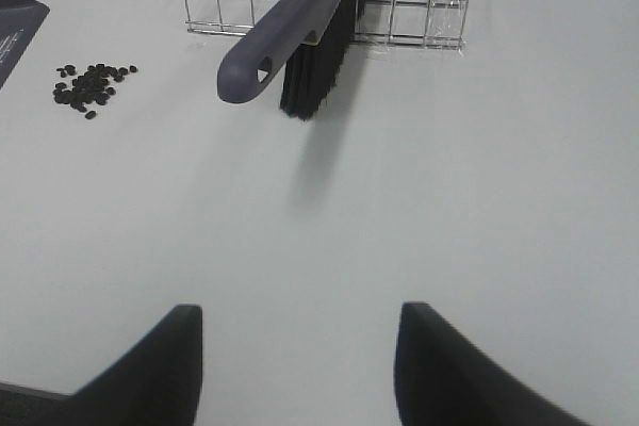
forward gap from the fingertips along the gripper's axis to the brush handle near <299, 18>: 28.9 cm
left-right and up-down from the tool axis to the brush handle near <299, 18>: 0.7 cm to the right, 6.0 cm up
